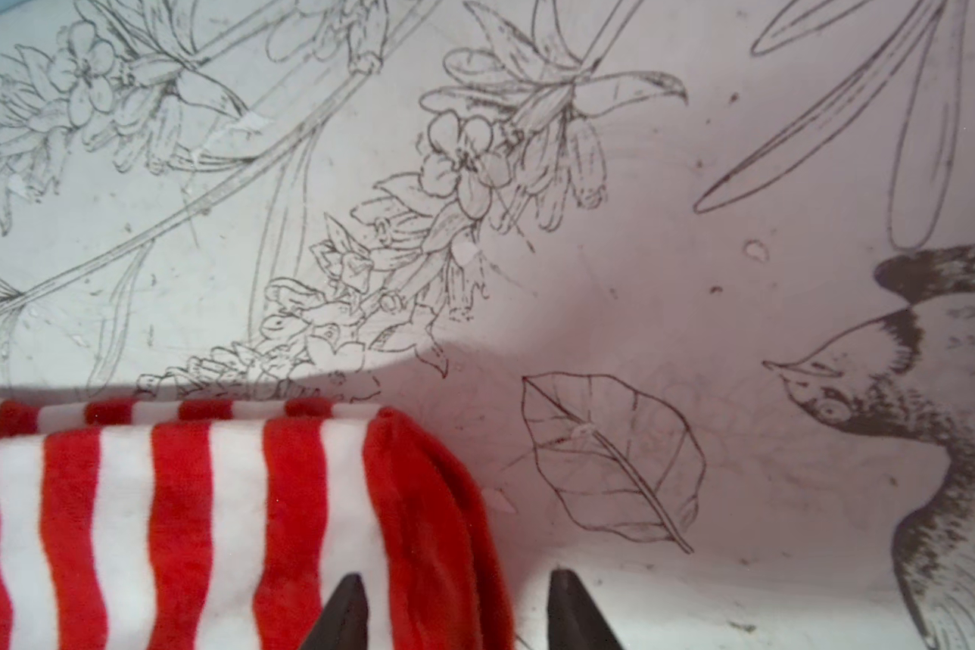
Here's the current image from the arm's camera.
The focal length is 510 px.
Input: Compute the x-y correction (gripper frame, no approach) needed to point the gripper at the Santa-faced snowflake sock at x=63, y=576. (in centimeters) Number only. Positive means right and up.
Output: (-10.6, -3.1)
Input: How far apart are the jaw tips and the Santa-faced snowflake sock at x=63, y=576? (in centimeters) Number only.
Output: 11.4
